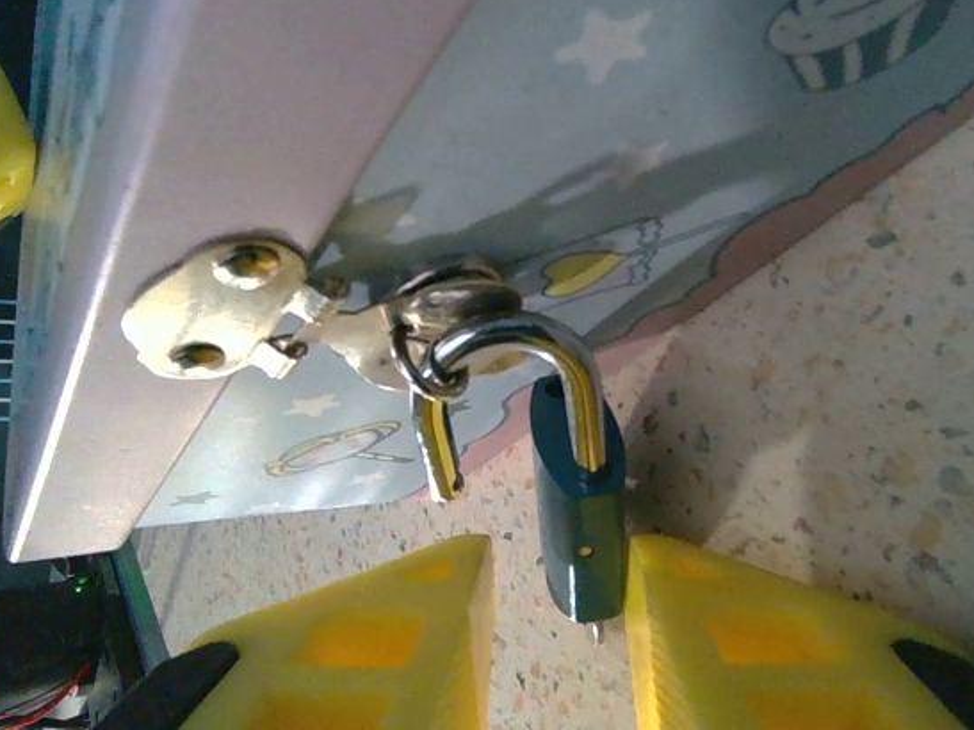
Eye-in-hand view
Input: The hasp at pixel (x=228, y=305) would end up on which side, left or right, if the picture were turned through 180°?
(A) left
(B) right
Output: (B) right
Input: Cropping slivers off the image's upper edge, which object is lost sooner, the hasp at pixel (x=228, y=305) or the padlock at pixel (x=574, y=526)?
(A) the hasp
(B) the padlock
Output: (A) the hasp
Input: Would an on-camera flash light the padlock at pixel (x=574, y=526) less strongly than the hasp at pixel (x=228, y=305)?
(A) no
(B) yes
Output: (B) yes
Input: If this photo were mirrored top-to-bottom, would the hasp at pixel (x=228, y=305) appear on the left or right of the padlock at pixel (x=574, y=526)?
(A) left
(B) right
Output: (A) left
